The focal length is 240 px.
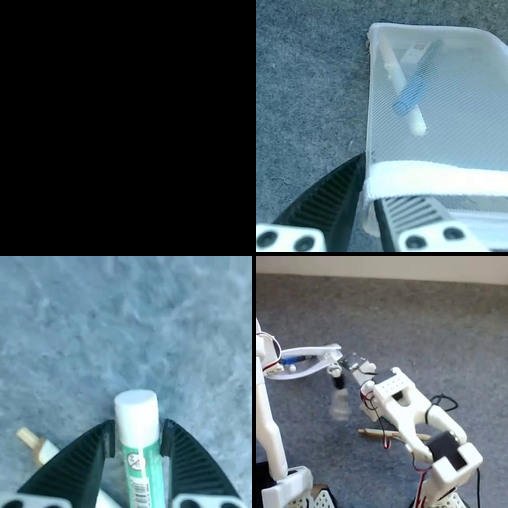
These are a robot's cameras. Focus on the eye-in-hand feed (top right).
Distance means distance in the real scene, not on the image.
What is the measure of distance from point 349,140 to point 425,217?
0.641ft

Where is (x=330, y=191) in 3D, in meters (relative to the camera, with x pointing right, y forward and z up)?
(-0.022, 0.102, -0.028)

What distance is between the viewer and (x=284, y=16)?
256 mm

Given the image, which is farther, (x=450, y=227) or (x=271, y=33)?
(x=271, y=33)

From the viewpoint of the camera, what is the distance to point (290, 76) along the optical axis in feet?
0.86

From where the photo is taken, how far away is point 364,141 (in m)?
0.27

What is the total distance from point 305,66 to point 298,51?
1.8 cm

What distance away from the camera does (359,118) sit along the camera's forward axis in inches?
10.59

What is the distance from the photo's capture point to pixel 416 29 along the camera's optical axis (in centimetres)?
25.4

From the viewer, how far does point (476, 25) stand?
0.26 m

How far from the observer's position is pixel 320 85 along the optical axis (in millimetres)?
264

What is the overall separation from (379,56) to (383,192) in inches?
7.15

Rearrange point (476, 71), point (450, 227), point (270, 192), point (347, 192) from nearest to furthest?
point (450, 227)
point (347, 192)
point (476, 71)
point (270, 192)

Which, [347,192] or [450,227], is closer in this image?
[450,227]

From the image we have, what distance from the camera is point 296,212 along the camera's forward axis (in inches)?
3.48

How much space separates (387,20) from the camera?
259 mm

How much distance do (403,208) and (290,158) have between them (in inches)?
8.48

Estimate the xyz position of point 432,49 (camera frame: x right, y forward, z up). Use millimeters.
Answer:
(53, 251, 80)

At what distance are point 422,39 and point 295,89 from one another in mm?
149

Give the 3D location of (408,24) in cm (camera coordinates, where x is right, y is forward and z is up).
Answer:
(2.8, 25.9, 11.0)

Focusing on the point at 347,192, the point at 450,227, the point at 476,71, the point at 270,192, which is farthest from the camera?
the point at 270,192

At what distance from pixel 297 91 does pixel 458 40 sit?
0.601 feet
